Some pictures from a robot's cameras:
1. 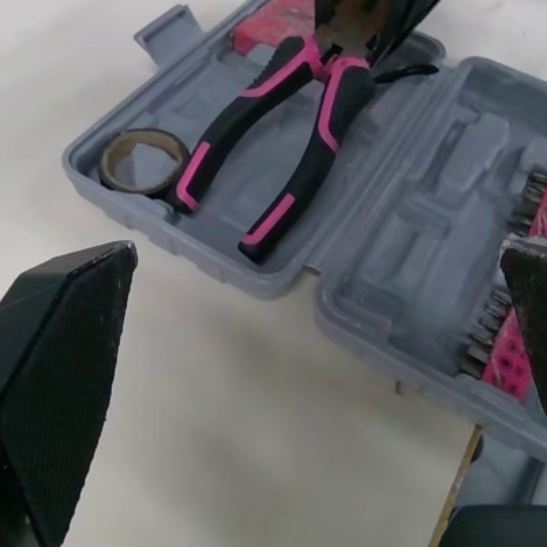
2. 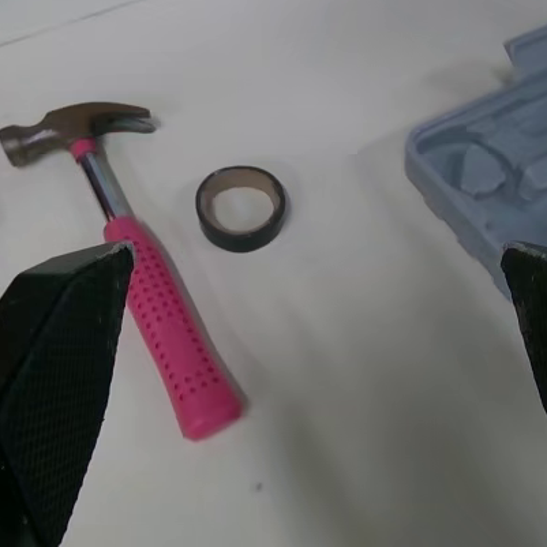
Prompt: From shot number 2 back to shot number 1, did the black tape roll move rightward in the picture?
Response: no

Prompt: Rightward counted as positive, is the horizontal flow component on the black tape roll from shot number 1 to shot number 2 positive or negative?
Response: positive

